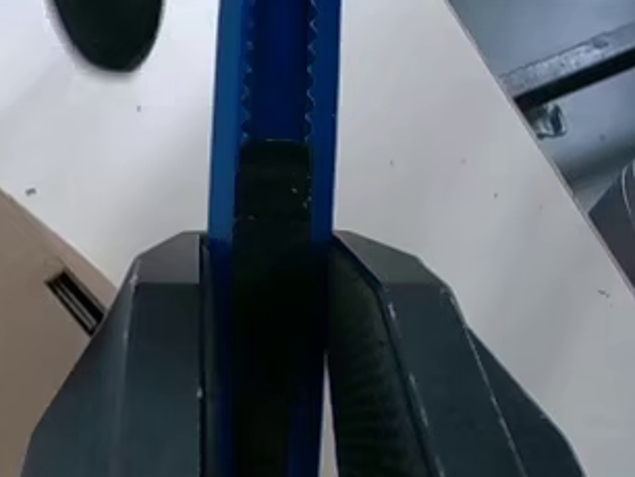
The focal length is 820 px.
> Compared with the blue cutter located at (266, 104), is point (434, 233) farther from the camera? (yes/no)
Yes
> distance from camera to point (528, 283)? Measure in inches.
8.2
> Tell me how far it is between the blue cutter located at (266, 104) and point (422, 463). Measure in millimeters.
48
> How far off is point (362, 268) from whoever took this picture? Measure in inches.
3.3
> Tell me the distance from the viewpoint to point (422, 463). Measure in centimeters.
6.4
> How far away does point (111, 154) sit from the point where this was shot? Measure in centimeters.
26.1
